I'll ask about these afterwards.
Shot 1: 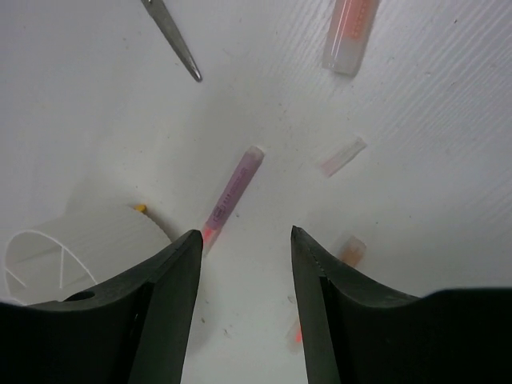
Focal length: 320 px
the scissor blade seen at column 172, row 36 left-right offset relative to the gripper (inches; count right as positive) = -2
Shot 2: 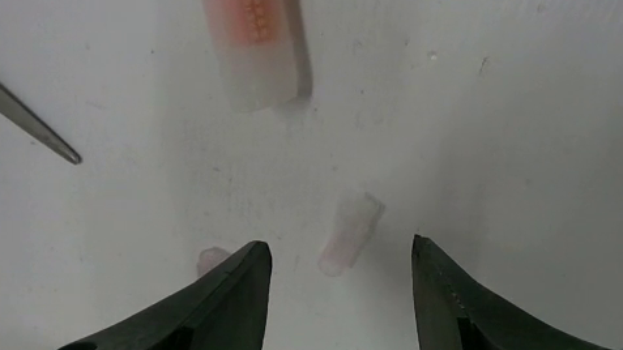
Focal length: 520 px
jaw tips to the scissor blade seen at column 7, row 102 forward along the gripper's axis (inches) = 3
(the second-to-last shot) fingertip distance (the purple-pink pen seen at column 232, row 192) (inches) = 4
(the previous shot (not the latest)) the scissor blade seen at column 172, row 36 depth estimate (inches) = 9
